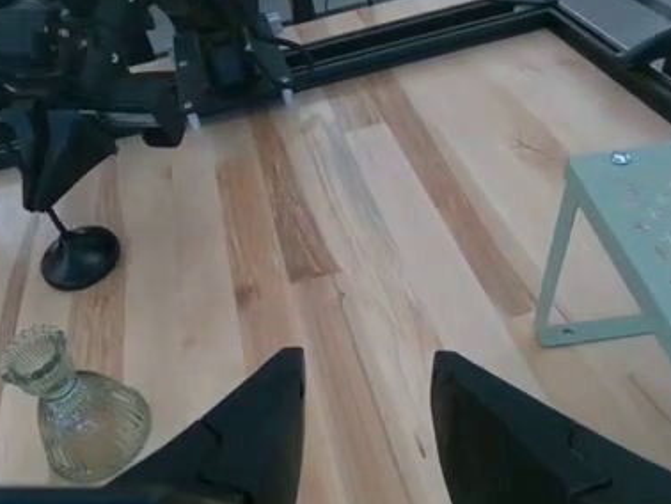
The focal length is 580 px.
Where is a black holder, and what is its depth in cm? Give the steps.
Location: (78, 244)
Edge pixels: (49, 248), (119, 258)
Span in pixels = √((119 - 49)² + (258 - 248)²) = 71 px
Actual span ≈ 6.2 cm
Distance from the camera = focal length · actual span / span in pixels = 580 · 6.2 / 71 = 50.6 cm
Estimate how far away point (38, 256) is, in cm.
51.8
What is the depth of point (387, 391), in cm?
36.7
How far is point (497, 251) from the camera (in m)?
0.44
